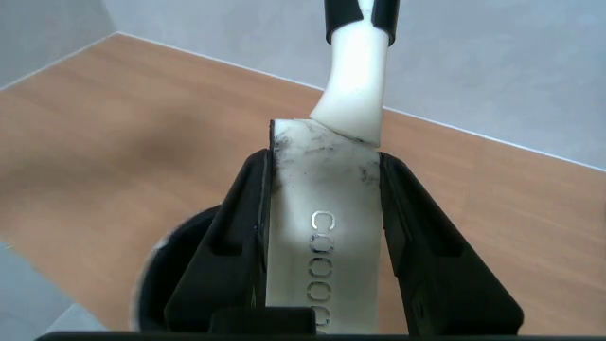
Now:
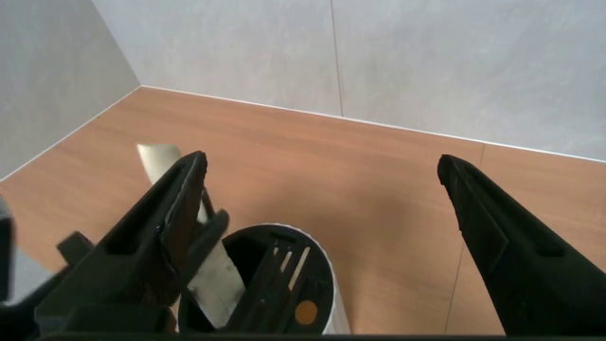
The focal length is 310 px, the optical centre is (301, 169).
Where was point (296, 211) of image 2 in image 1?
hidden
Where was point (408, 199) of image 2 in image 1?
hidden
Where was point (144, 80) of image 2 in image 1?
[121, 28]
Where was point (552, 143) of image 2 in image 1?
[554, 146]
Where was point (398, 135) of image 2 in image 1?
[395, 120]
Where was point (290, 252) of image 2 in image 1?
hidden
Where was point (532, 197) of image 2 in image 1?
[528, 199]
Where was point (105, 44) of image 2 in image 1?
out of view
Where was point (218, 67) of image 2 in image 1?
[207, 21]
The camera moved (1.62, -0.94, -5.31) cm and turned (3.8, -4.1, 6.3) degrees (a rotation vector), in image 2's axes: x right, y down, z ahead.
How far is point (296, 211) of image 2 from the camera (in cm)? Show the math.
Match in image 1: hidden, so can't triangulate
Depth ~ 59.2 cm
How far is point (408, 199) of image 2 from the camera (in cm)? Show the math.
Match in image 1: hidden, so can't triangulate
Depth ~ 56.5 cm
